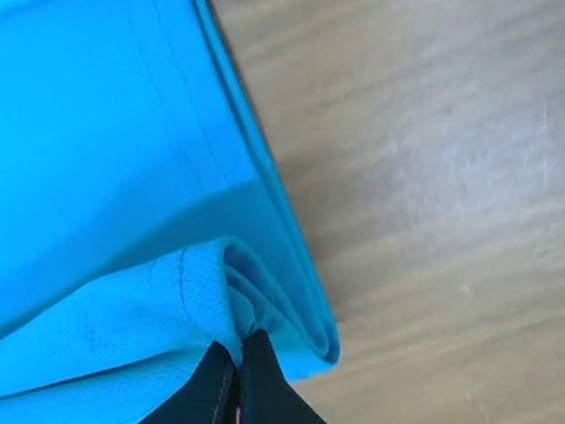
What's the front-to-back distance from the spot at 257,349 to the spot at 134,171, relative to the camera? Roughly is fine.
=> about 0.05 m
What's the front-to-back distance from the spot at 313,48 to the spot at 530,347, relative to the camera? Roughly is fine.
=> about 0.03 m
Determine whether the spot at 108,236 is positioned at a distance of less than 0.09 m from the camera. Answer yes or no.
=> no
how far between the spot at 108,236 and the spot at 313,48
Roughly is fine.
=> about 0.08 m
What is the distance between the camera and the spot at 506,416? Roughly is fine.
=> about 0.21 m
Where along the depth axis is the spot at 456,183, counting from the camera? Roughly is fine.
=> about 0.18 m
Taking depth into account, what's the distance between the spot at 456,183 and the spot at 134,171? Roughly is fine.
=> about 0.09 m
